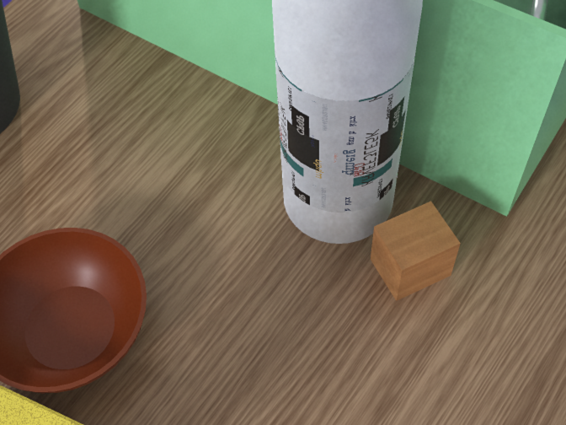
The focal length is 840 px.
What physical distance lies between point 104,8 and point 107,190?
165mm

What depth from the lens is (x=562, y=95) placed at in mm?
512

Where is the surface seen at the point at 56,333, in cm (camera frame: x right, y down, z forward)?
(-14.4, 7.7, 53.1)

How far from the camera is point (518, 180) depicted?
21.02 inches

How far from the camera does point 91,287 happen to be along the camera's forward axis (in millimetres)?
547

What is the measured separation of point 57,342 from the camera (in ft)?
1.732

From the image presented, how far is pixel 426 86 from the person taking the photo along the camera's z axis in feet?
1.692

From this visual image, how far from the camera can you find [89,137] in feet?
2.025

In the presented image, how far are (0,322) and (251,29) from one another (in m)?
0.254

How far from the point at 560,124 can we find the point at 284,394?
0.903ft

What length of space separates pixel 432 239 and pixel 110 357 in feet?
0.687

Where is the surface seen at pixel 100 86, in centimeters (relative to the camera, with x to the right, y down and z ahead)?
(-14.0, -9.7, 64.3)

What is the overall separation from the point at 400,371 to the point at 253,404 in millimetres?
92

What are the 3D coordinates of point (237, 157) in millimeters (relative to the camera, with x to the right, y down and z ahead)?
(-33, -40, 604)

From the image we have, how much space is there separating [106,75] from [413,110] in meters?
0.249

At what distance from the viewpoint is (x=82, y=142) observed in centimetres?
61.5

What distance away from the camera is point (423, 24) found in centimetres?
47.7

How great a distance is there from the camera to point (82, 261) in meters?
0.546

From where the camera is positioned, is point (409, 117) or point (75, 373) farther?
point (409, 117)
